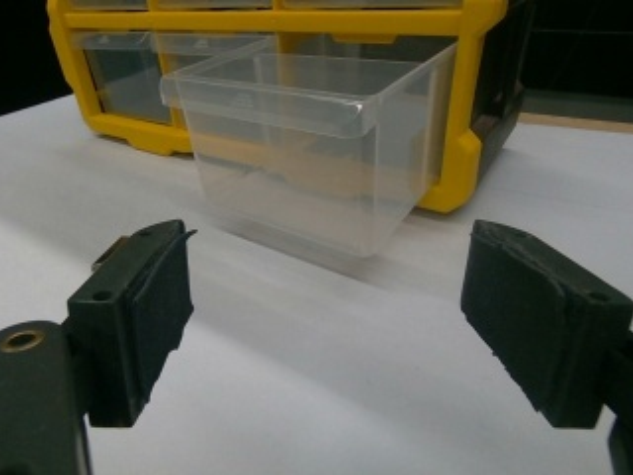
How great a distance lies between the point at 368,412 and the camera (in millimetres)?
170

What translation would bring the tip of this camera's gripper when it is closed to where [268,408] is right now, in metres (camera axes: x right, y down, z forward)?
(-0.022, 0.062, 0.058)

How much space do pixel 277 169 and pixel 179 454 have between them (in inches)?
5.19

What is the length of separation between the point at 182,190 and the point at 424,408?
0.243 metres

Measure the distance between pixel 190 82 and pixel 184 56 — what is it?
150 mm

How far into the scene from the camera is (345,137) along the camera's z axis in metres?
0.167

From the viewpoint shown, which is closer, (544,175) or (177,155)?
(544,175)

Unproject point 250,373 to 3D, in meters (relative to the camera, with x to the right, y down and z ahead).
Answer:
(-0.029, 0.059, 0.186)

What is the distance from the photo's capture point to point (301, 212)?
0.221 metres

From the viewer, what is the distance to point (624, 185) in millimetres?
319

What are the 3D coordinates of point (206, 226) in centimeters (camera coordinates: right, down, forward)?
(-7.5, -0.7, 28.8)

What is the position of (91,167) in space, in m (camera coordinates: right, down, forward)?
(-0.204, -0.064, 0.378)

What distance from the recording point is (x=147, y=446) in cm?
15.8

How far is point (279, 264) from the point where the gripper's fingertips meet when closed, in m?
0.142

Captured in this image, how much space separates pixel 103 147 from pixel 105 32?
108 millimetres

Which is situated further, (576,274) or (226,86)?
(226,86)

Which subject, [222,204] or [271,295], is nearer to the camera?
[271,295]

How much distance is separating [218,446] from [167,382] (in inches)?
1.56

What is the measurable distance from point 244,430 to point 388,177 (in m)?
0.127

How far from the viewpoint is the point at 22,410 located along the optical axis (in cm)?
5.0

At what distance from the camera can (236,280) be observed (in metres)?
0.240

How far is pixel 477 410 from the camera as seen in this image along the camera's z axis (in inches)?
6.73

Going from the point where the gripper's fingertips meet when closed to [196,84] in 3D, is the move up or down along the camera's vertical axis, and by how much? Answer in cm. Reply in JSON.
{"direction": "up", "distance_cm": 8.0}

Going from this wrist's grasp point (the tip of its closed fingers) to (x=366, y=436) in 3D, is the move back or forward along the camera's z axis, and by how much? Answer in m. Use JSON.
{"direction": "forward", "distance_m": 0.049}

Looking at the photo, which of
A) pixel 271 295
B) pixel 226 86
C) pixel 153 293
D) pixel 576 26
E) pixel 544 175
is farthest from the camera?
pixel 576 26

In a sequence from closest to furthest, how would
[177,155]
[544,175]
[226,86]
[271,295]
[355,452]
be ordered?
[355,452] < [226,86] < [271,295] < [544,175] < [177,155]

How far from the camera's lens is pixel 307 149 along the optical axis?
19.6 cm
